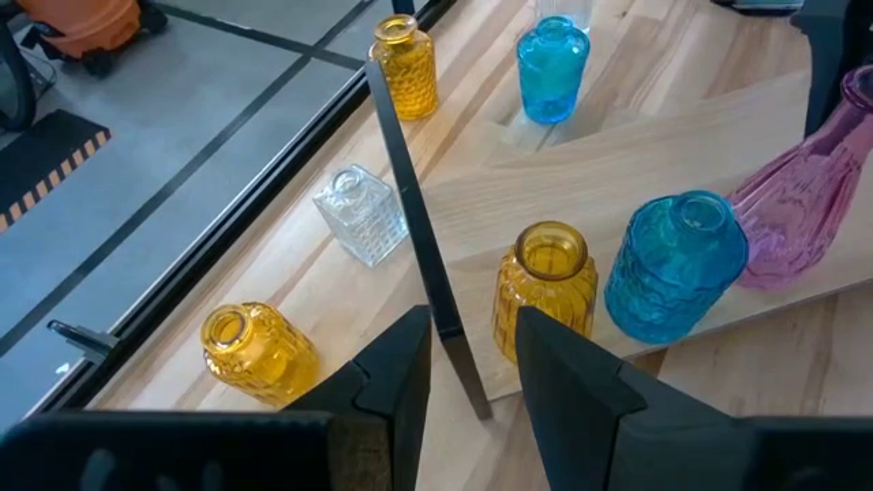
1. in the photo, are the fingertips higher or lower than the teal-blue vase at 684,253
lower
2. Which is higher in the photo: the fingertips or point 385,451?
the fingertips
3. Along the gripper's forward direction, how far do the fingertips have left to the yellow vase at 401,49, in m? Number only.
0.394
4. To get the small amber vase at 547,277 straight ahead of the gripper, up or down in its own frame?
down
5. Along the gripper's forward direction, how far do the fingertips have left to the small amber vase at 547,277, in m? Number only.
0.102
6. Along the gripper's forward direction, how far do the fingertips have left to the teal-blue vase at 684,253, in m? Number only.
0.119
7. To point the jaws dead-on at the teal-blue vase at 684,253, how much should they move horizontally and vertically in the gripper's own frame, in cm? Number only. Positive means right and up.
(11.7, -2.5)
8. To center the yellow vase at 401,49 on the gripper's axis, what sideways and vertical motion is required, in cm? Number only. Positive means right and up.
(-5.0, 9.4)
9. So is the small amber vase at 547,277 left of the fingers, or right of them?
right
